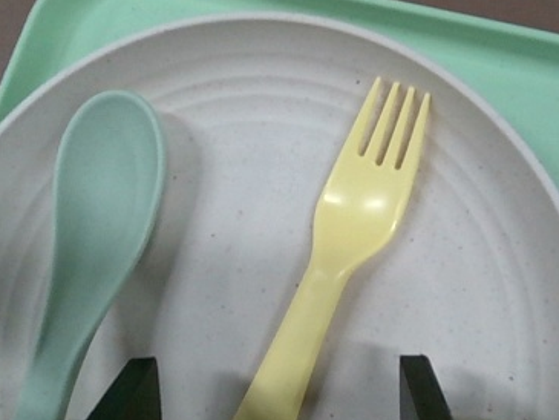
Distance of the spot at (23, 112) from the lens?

18.3 cm

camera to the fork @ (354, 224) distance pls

17.1 cm

